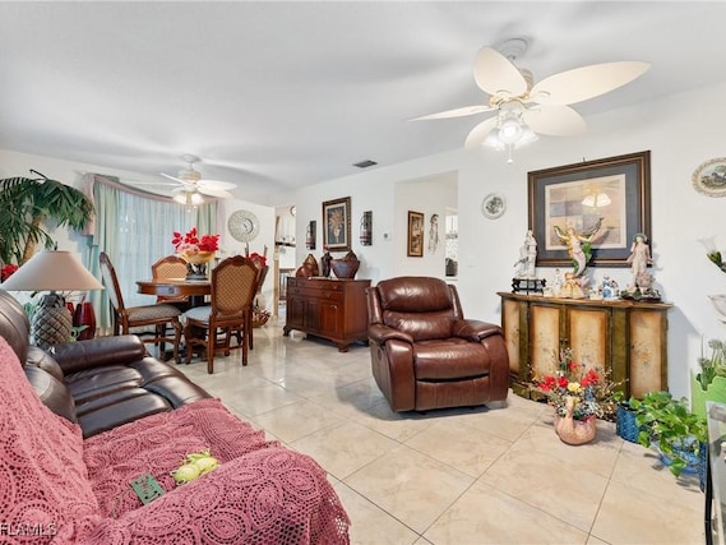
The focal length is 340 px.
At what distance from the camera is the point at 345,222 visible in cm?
489

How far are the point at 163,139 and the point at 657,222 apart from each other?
4407mm

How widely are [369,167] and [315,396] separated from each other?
2.91m

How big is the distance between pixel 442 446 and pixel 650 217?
2.27m

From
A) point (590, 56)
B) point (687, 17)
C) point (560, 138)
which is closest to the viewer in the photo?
point (687, 17)

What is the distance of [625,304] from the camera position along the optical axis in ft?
7.24

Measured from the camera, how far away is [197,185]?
3820 millimetres

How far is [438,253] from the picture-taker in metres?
4.78

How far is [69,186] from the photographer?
13.6ft

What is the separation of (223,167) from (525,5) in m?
3.87

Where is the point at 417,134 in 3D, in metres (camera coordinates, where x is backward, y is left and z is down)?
(-3.23, -0.54, -1.32)

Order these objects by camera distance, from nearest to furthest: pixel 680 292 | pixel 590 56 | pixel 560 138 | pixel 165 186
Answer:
pixel 590 56 < pixel 680 292 < pixel 560 138 < pixel 165 186

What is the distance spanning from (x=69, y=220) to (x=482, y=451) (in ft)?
16.1

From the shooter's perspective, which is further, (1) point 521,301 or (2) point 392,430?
(1) point 521,301

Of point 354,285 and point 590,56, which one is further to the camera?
point 354,285

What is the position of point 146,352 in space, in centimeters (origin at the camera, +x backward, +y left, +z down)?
(-226, 140, 52)

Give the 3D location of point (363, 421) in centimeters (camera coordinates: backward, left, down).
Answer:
(-231, -1, 102)

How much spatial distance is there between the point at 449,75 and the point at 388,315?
1.84 meters

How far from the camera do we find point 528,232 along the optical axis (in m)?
2.98

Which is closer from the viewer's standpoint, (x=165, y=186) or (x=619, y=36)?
(x=619, y=36)

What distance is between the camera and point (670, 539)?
4.19ft

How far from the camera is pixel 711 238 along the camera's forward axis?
7.29ft

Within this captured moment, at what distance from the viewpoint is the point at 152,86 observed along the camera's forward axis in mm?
2425
